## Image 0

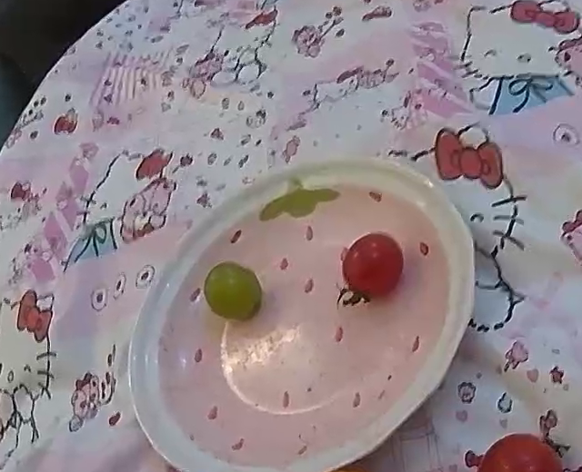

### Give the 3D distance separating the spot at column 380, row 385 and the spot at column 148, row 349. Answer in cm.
14.1

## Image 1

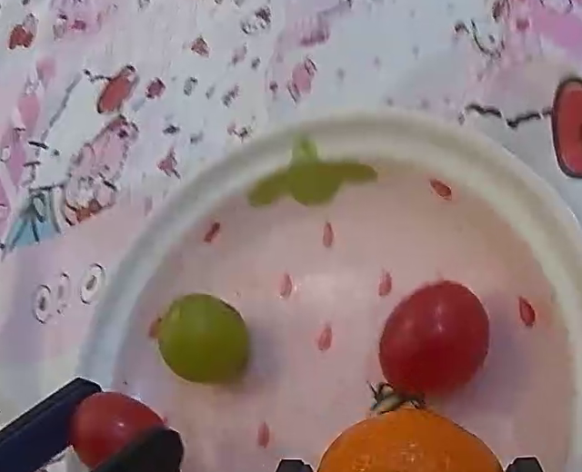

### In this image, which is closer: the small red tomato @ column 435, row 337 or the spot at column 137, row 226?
small red tomato @ column 435, row 337

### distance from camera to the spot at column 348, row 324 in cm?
18.6

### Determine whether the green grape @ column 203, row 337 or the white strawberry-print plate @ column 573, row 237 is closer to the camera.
white strawberry-print plate

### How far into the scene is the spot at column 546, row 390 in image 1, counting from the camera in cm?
13.3

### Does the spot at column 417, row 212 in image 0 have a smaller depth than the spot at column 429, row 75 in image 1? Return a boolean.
False

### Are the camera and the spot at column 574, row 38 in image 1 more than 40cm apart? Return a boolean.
False

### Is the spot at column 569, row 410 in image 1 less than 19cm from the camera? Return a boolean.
True

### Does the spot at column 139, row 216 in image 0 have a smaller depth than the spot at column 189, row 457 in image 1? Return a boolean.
False

